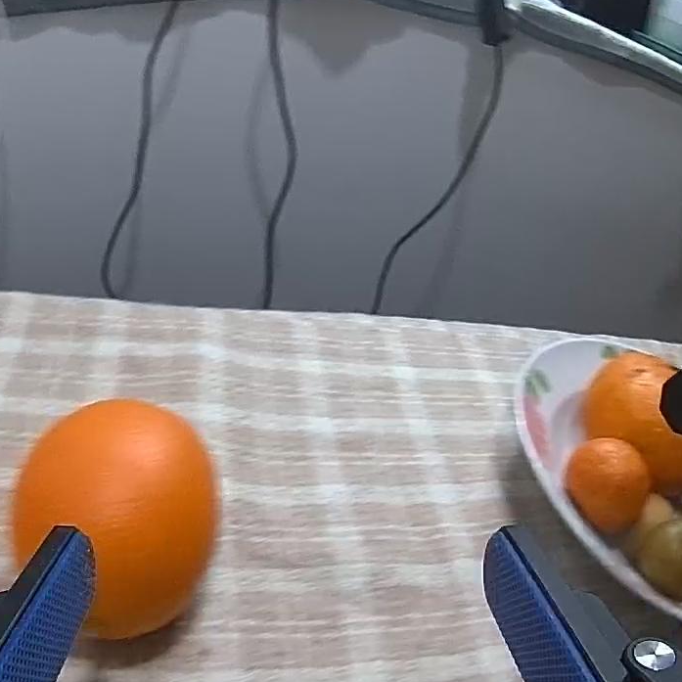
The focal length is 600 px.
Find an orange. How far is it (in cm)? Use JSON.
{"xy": [124, 471], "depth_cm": 16.1}
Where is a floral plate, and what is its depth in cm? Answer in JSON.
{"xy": [548, 395], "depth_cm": 27.8}
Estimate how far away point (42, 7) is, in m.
0.333
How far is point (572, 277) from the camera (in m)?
0.576
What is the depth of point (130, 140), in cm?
42.3
